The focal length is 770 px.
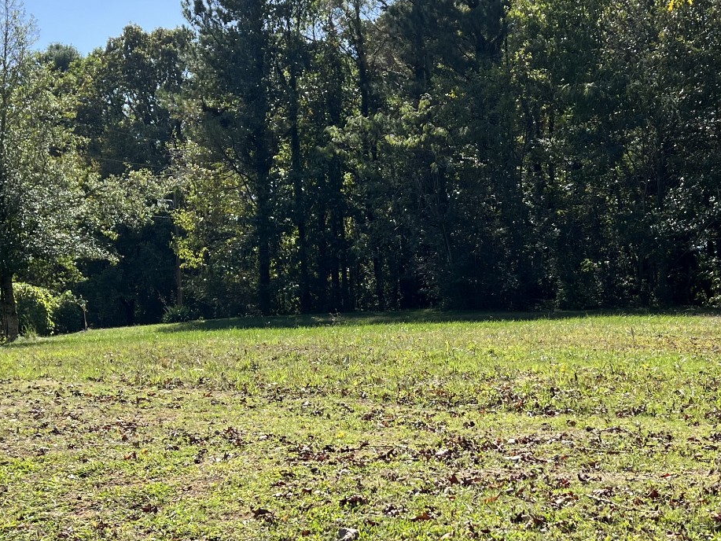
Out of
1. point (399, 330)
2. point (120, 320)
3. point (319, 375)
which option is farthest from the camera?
point (120, 320)

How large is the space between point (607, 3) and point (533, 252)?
9.05m

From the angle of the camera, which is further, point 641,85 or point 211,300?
point 211,300

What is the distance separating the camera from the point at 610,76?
2562 cm

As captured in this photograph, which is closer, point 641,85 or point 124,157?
point 641,85

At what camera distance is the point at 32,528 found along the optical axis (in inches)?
213

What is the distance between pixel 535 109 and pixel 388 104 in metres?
5.96

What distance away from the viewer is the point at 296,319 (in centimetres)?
2900

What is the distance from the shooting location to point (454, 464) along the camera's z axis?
6286 mm

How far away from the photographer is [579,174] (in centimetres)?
2695

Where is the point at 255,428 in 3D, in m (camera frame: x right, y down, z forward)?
(-1.06, 1.64, 7.97)

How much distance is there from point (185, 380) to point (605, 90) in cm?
1928

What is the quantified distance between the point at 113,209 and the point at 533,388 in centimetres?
2336

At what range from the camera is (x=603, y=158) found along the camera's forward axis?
25530 mm

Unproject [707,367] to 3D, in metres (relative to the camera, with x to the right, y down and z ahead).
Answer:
(4.43, 1.25, 9.52)

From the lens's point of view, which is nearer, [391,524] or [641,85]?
[391,524]

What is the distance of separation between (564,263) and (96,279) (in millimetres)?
28660

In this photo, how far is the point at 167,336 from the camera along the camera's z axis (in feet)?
69.5

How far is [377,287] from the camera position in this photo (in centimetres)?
3650

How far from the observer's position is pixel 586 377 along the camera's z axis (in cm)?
938

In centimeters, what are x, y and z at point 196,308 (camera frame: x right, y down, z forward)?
(-835, 206, 4062)

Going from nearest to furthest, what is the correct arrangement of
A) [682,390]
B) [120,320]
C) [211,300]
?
[682,390] → [211,300] → [120,320]

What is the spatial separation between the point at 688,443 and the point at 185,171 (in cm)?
3726
